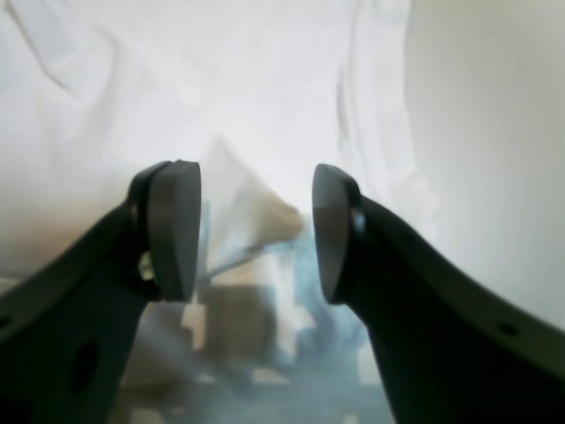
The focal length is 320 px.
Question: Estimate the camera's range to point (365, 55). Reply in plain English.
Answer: Looking through the camera, point (365, 55) is about 17.7 cm away.

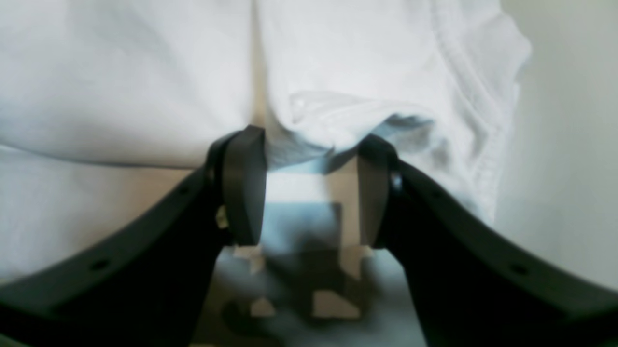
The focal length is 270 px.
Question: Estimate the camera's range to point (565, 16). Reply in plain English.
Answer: Looking through the camera, point (565, 16) is about 11.0 cm away.

